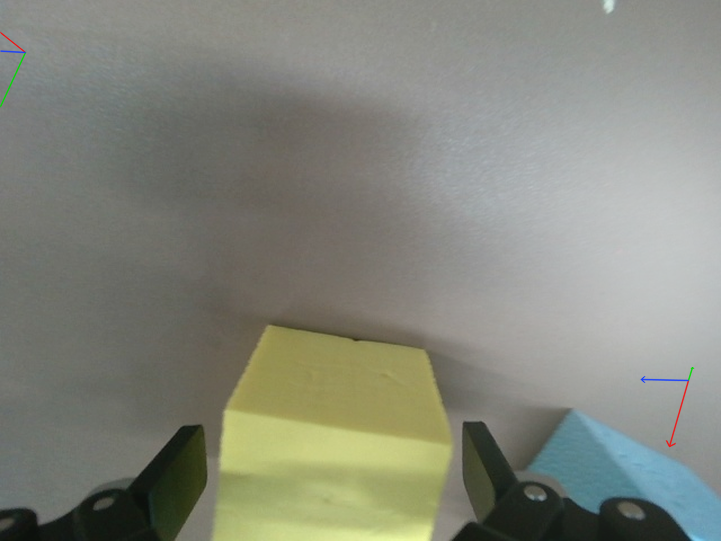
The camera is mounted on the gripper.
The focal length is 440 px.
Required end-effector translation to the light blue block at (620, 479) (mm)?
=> 96mm to the right, 7mm down, 22mm back
